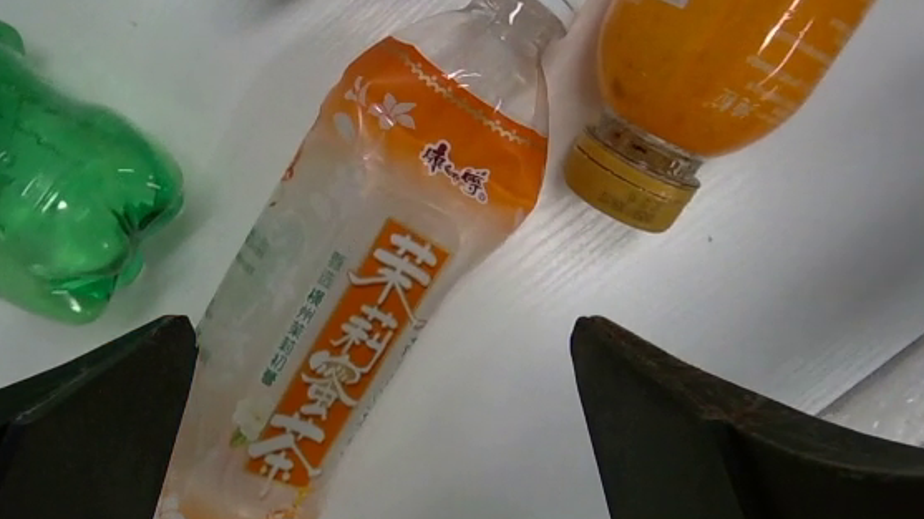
Q1. In a mirror-image copy of this picture, where would the green bottle at x=12, y=166 be relative to the stout orange bottle at x=750, y=0: left or right?
A1. Right

Q2. If I want to set a napkin beside the green bottle at x=12, y=166 on the side facing the white-capped tea bottle at x=369, y=282, which side of the green bottle at x=12, y=166 is that in the image, right or left?
A2. Right

Q3. If the picture were flipped upside down, would the white-capped tea bottle at x=369, y=282 be above the green bottle at x=12, y=166?
A3. Yes

